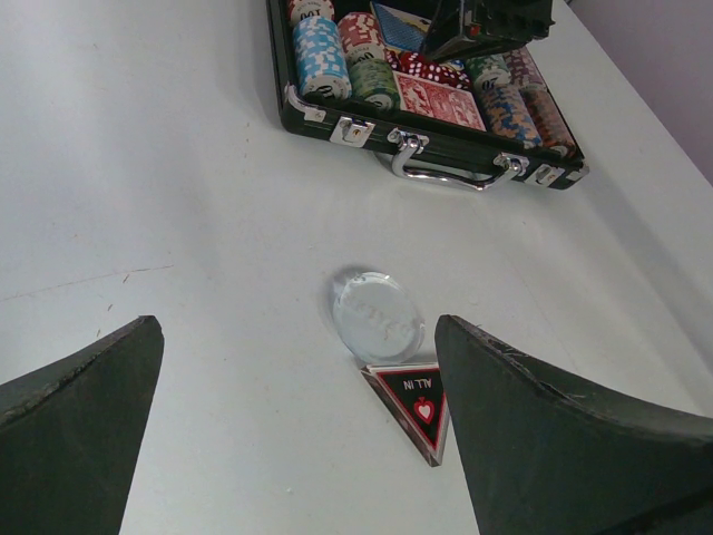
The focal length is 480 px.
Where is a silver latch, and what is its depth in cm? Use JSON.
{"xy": [352, 130], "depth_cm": 35.1}
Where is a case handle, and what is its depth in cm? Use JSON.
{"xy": [411, 142], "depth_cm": 36.4}
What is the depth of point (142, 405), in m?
0.131
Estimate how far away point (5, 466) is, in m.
0.071
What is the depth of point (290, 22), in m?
0.390
